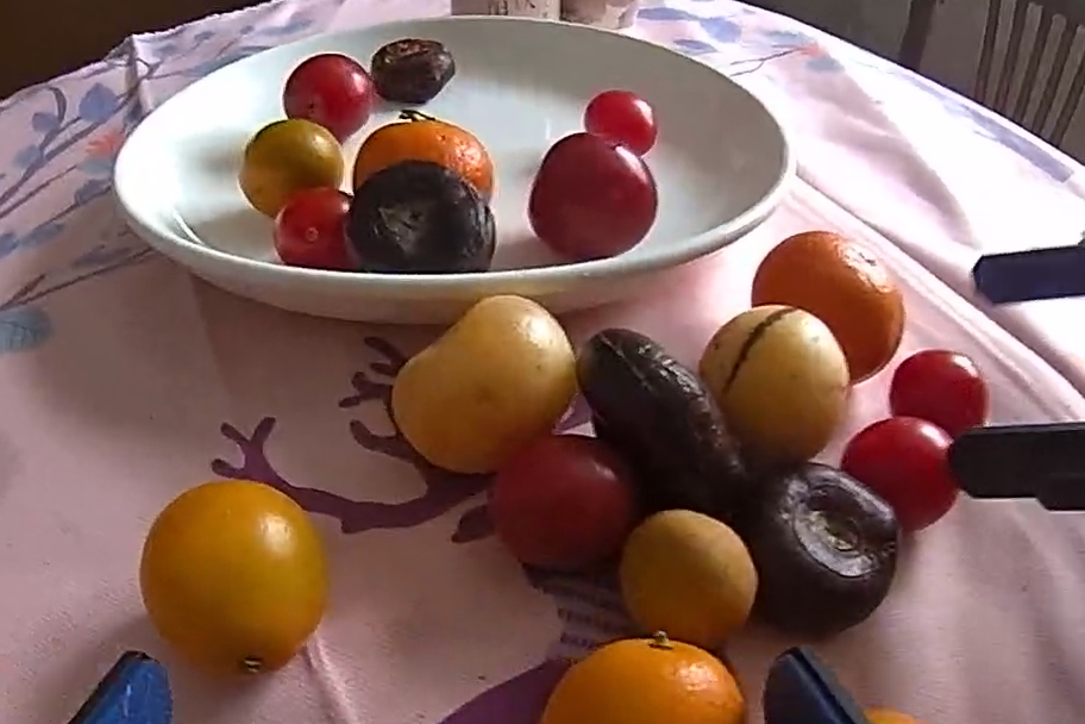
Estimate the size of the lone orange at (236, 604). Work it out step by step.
Actual size: about 3.6 cm
Edge pixels: (227, 480), (241, 673)
Apparent size = sqrt((241 - 227)^2 + (673 - 480)^2) = 194 px
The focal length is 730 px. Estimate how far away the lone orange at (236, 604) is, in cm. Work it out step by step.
Depth = focal length * actual size / apparent size = 730 * 3.6 / 194 = 13.5 cm
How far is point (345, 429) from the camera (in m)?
0.188
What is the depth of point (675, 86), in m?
0.295
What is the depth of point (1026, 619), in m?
0.142
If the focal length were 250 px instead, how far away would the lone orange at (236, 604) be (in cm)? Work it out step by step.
Depth = focal length * actual size / apparent size = 250 * 3.6 / 194 = 4.6 cm
